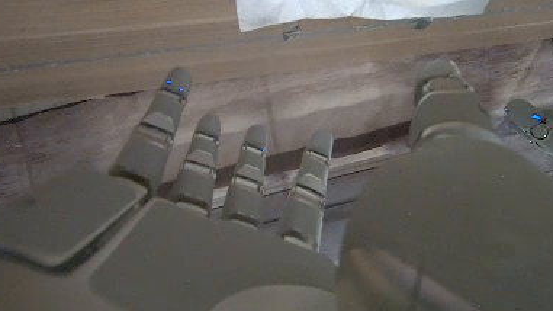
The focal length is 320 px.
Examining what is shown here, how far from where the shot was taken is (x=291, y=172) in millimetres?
632

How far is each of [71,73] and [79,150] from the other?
0.840ft

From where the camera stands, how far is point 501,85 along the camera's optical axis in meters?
0.703

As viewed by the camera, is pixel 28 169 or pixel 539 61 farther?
pixel 539 61

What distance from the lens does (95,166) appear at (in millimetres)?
591

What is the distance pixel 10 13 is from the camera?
205 mm

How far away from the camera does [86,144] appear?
58.9cm

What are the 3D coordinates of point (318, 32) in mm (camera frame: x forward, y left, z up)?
(371, -48, 132)

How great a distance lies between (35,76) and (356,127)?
0.527m

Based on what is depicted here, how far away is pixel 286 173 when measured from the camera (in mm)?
631

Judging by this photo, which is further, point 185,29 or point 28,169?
point 28,169

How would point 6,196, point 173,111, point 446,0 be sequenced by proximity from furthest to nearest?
1. point 6,196
2. point 446,0
3. point 173,111

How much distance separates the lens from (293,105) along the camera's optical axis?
0.635 m

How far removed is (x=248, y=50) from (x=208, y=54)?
0.051 m

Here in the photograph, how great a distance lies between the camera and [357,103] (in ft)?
2.143

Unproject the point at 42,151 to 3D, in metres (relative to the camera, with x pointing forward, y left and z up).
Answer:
(0.589, 0.438, 0.007)

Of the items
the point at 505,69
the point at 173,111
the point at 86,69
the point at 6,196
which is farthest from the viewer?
the point at 505,69

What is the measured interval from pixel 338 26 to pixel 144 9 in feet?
0.695

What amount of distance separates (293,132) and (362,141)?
13.8 cm

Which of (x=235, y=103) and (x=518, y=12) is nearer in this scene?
(x=518, y=12)

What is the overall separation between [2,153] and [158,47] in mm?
473

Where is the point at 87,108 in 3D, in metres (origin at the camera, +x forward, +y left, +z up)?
(0.586, 0.352, 0.082)

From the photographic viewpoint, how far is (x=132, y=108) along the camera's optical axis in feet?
1.949
